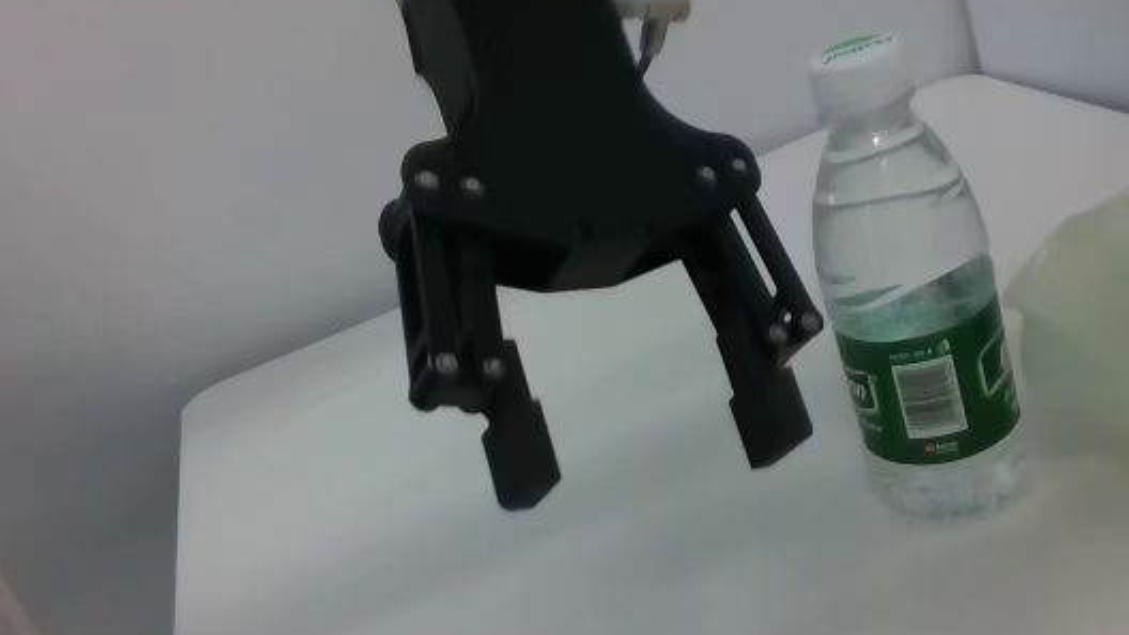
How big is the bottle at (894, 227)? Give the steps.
Actual size: about 17.9 cm
Opposite edges: (848, 41), (966, 514)
Size in pixels = sqrt((966 - 848)^2 + (514 - 41)^2) = 487 px
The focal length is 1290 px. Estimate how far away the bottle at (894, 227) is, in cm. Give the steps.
Depth = focal length * actual size / size in pixels = 1290 * 17.9 / 487 = 47.4 cm
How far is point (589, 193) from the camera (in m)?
0.328
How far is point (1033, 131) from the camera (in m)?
0.795
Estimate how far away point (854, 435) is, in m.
0.565
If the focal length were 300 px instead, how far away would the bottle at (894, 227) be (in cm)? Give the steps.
Depth = focal length * actual size / size in pixels = 300 * 17.9 / 487 = 11.0 cm
